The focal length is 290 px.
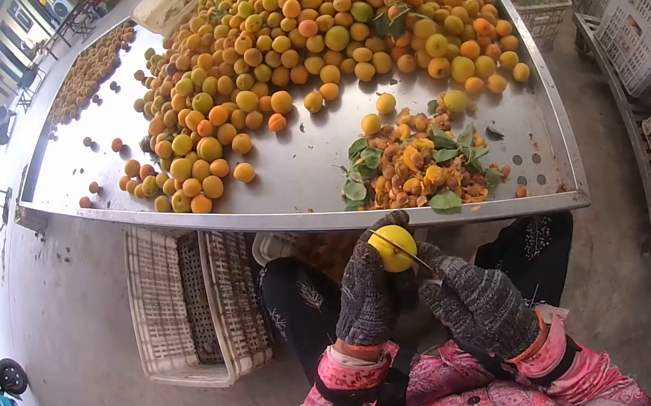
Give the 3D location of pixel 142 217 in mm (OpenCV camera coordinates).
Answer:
(-382, 42, 509)

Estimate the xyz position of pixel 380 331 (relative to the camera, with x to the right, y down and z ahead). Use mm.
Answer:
(53, 135, 272)

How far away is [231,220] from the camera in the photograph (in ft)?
1.467

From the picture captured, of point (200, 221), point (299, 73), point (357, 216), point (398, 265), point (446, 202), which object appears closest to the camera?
point (398, 265)

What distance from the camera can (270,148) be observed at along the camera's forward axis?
1.792 ft

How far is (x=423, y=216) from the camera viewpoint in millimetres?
381

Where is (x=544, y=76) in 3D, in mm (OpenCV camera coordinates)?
(401, -224, 373)

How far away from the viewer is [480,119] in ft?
1.476

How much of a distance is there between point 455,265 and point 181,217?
0.447 meters

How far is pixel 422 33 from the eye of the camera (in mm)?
447

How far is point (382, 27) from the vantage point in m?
0.486

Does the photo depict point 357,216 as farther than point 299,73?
No

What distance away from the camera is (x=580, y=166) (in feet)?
1.065

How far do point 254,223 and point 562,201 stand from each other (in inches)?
18.78

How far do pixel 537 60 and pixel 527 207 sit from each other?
0.304 metres

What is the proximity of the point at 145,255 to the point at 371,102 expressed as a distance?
0.825 m

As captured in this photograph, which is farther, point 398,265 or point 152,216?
point 152,216

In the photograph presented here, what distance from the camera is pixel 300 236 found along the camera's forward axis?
31.70 inches

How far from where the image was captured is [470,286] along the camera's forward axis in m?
0.216

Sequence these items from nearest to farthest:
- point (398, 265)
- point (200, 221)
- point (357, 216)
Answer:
point (398, 265) < point (357, 216) < point (200, 221)

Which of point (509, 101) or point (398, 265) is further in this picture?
point (509, 101)

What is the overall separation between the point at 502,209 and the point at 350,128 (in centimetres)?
29.9

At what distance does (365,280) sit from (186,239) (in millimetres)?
892
